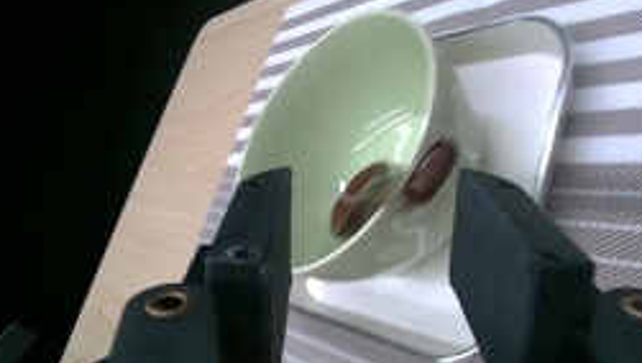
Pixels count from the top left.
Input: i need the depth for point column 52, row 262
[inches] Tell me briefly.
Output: About 45.2 inches.
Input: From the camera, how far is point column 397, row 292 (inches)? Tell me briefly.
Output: Somewhere near 10.2 inches.
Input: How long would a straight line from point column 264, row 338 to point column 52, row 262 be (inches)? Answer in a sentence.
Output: They're about 47.8 inches apart.
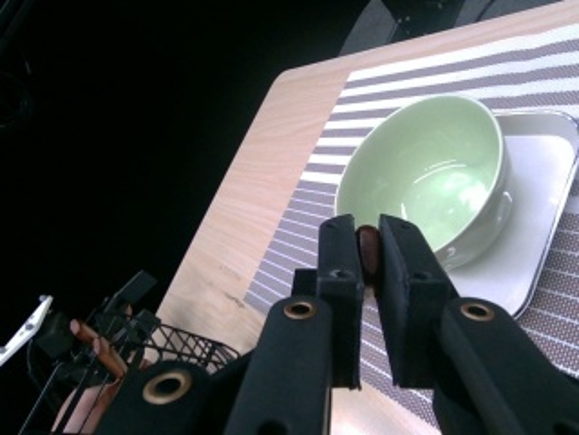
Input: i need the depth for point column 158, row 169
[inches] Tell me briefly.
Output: About 47.4 inches.
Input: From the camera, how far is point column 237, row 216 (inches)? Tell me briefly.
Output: Somewhere near 21.4 inches.
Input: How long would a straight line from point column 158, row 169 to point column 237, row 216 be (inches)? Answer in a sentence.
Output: They're about 29.3 inches apart.
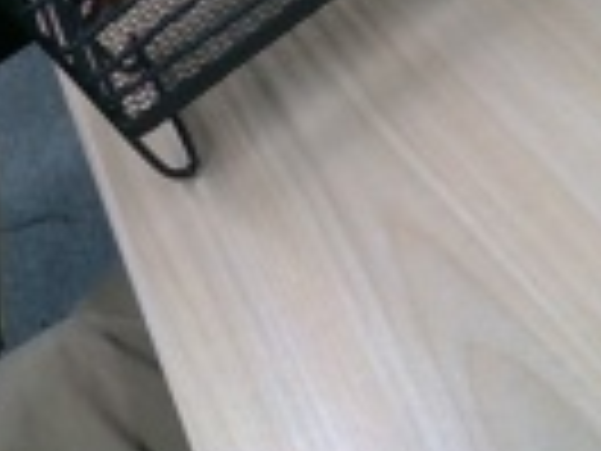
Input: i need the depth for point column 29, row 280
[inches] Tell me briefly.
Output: About 50.9 inches.
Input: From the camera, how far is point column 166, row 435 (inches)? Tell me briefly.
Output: Somewhere near 14.8 inches.
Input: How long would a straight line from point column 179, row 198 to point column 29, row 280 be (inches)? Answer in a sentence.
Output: They're about 41.8 inches apart.
